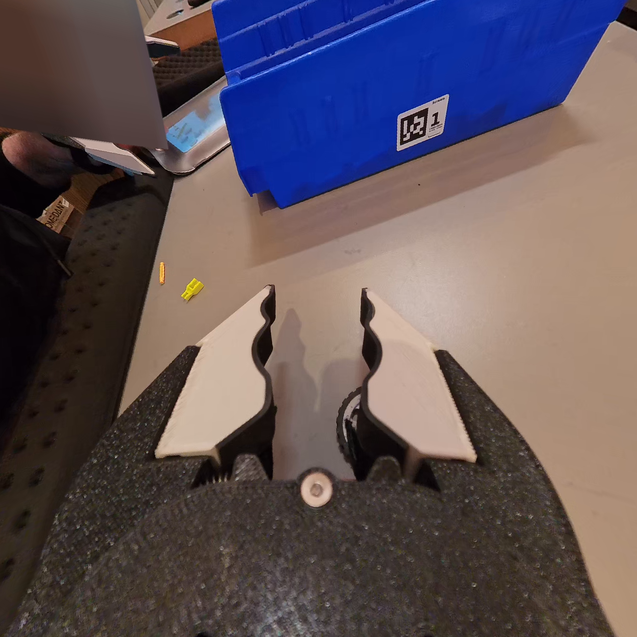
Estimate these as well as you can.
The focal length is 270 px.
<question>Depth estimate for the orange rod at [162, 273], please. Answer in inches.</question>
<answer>roughly 10.0 in</answer>
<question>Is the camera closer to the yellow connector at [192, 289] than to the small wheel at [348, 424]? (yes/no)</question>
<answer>no</answer>
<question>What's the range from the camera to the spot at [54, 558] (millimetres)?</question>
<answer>roughly 45 mm</answer>
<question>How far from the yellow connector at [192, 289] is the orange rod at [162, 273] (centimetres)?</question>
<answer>roughly 5.0 cm</answer>
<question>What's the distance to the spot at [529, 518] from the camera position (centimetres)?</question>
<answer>roughly 5.1 cm</answer>
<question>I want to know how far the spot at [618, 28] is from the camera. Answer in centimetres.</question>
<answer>roughly 26.4 cm</answer>
